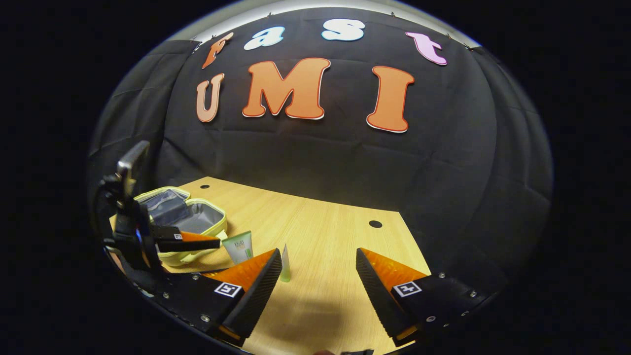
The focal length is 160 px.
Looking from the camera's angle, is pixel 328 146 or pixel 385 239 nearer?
pixel 385 239

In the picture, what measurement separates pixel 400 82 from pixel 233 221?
31.37 inches

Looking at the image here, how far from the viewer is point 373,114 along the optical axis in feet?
1.57

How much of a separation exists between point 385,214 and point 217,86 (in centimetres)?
104.7

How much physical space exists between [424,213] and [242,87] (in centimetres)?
102.1

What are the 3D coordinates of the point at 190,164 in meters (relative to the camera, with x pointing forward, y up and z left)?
(0.762, 0.125, 0.820)

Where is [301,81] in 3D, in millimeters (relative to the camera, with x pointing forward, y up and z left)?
(468, 420, 61)

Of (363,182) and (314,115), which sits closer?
(314,115)

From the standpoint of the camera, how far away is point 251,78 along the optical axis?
0.49 metres

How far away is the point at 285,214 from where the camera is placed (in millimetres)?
547

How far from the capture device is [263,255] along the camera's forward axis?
0.13 meters

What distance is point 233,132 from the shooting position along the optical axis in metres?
0.62

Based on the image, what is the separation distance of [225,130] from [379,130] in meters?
0.67

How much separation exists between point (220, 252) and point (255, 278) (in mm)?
334

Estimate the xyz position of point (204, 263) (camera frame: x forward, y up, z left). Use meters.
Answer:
(0.260, -0.223, 0.276)

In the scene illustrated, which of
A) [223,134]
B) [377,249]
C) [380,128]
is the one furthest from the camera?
[223,134]

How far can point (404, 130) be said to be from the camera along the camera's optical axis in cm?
47.5

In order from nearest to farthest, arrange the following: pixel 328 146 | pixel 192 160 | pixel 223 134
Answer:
pixel 328 146 < pixel 223 134 < pixel 192 160

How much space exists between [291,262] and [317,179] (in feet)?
1.26

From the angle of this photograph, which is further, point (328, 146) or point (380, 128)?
point (328, 146)

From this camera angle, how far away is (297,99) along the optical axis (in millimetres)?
504

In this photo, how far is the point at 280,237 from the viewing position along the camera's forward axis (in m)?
0.42

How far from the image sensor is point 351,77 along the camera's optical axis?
1.419ft
